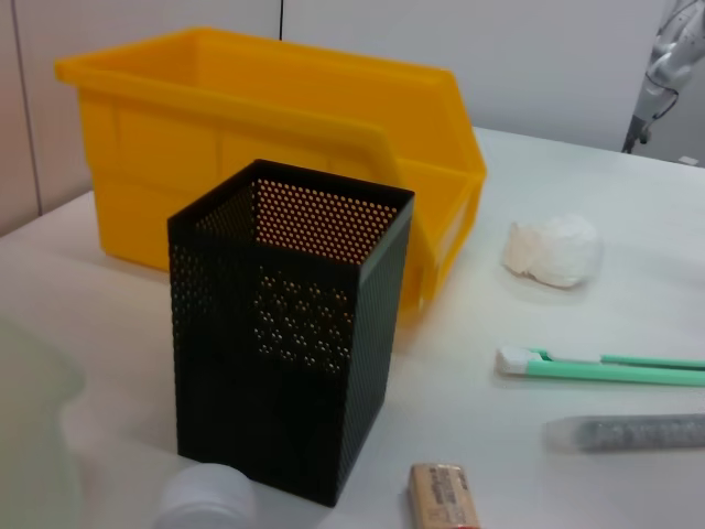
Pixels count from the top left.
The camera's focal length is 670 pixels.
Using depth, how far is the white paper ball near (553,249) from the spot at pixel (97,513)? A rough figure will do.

The distance is about 30 centimetres.

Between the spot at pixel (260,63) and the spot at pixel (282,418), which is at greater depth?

Farther: the spot at pixel (260,63)

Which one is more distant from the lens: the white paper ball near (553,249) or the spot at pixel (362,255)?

It's the white paper ball near (553,249).

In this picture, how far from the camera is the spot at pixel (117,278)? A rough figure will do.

Approximately 40 centimetres.

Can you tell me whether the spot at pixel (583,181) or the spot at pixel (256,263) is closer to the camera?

The spot at pixel (256,263) is nearer.

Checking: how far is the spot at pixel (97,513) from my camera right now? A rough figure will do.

Roughly 25 centimetres from the viewpoint.

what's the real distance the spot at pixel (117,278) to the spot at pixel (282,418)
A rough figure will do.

It's about 19 centimetres.

